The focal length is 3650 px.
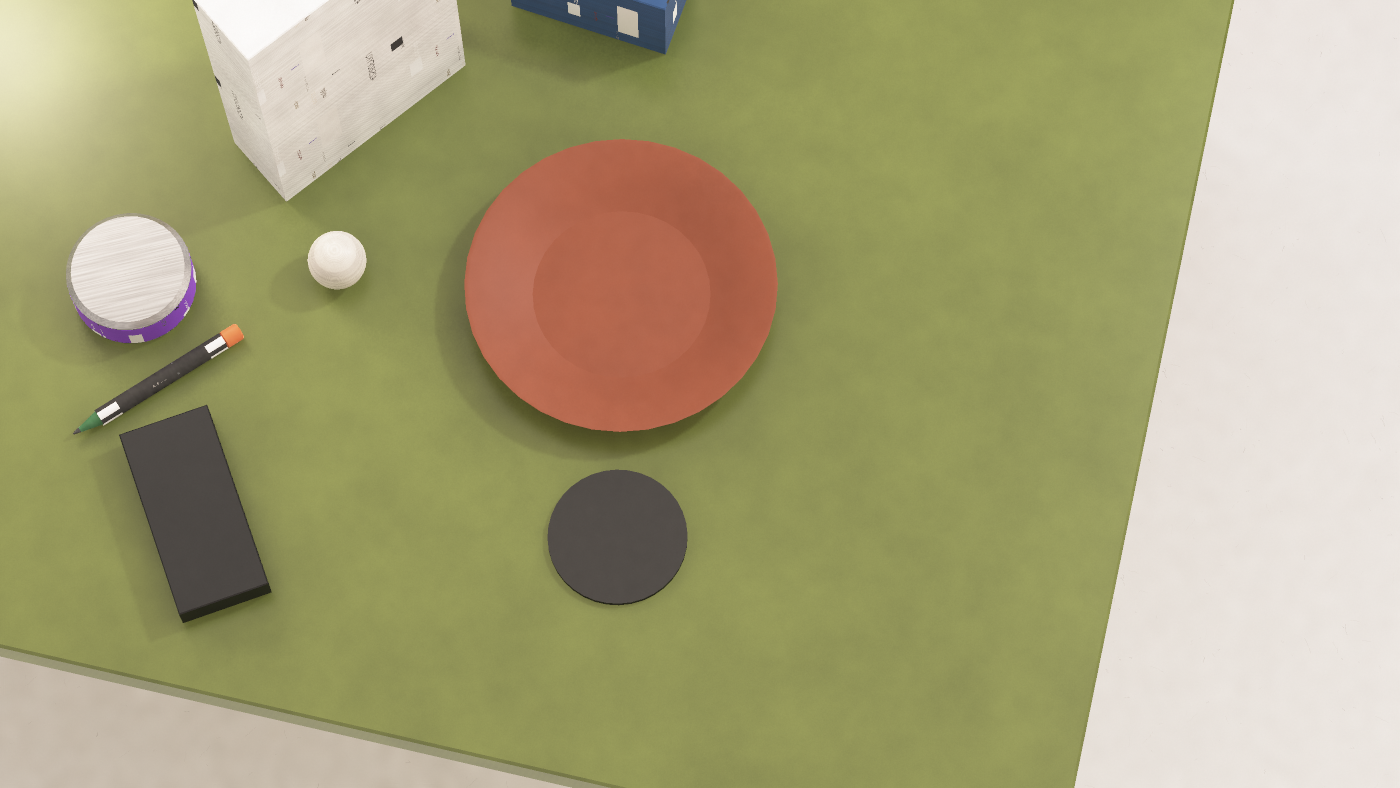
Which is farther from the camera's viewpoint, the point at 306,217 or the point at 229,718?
the point at 229,718

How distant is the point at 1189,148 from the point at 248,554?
0.708 metres

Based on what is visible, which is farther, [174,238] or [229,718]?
[229,718]

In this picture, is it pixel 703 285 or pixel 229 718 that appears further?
pixel 229 718

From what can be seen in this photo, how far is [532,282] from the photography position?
250.1cm

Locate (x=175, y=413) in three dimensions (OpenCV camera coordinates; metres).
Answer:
(-0.355, 0.013, 2.474)

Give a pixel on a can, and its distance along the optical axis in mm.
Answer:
(131, 278), 2468 mm

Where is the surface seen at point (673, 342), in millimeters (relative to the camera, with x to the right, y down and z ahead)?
(-18, -35, 2487)

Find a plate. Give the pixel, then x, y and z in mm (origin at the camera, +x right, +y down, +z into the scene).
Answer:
(621, 285), at (-54, -74, 2501)

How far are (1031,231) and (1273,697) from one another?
34.65 inches

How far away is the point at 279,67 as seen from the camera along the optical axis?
2.345 m

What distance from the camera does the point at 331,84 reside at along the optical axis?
2423 mm

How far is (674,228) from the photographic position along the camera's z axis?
251.5cm

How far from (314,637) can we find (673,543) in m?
0.247

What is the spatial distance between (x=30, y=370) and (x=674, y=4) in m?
0.508

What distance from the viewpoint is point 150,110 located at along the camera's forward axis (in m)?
2.548

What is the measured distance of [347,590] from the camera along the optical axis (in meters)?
2.433

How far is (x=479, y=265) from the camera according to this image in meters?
2.487

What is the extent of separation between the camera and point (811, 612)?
2.428 m
